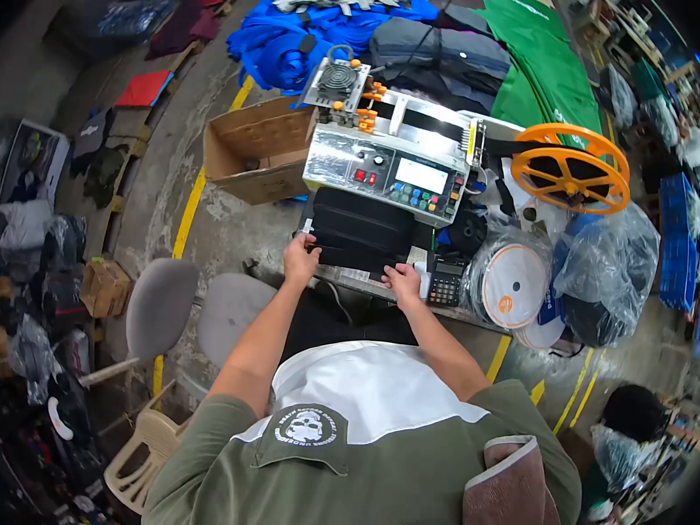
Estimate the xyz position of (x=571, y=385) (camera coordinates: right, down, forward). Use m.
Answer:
(1.733, 0.928, 1.380)

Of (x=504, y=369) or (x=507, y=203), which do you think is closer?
(x=507, y=203)

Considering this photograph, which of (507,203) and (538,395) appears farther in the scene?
(538,395)

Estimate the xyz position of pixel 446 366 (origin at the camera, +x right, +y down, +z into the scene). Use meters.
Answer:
(0.180, 0.191, 0.448)

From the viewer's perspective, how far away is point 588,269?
20.74 inches

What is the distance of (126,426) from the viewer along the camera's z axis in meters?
1.22

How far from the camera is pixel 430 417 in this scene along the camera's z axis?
0.25m

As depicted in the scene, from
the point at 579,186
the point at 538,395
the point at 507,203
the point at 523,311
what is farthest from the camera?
the point at 538,395

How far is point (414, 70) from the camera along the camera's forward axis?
65.6 centimetres

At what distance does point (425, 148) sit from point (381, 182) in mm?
145

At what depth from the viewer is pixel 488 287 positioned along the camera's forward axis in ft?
2.24

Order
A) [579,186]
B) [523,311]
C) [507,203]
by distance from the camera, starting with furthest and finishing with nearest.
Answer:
[507,203] > [523,311] > [579,186]

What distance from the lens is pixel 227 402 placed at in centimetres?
28.6

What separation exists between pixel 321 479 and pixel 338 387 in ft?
0.57

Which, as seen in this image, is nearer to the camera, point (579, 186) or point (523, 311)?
point (579, 186)

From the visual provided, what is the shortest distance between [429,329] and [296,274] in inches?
12.18

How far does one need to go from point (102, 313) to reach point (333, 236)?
175.2 cm

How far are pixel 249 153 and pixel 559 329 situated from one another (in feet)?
4.78

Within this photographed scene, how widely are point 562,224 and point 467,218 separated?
428 millimetres

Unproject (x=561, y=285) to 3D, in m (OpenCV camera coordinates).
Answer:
(0.626, 0.062, 0.612)

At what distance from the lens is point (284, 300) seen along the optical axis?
0.53 metres

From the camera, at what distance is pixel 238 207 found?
1.51m

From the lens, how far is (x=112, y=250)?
151.3cm
